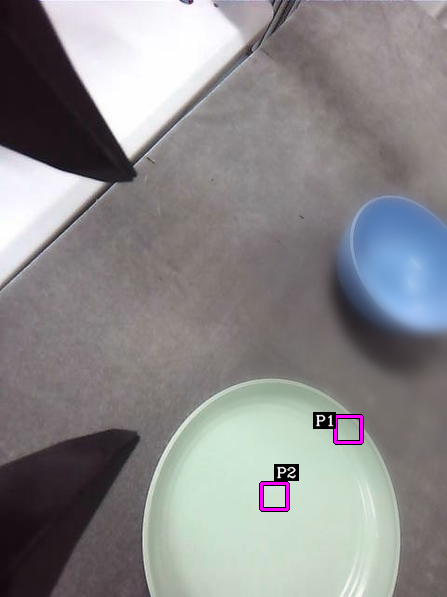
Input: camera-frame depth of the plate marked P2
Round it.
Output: 13 inches
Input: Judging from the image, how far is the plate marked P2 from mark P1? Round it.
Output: 3 inches
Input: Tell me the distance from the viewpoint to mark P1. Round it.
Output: 14 inches
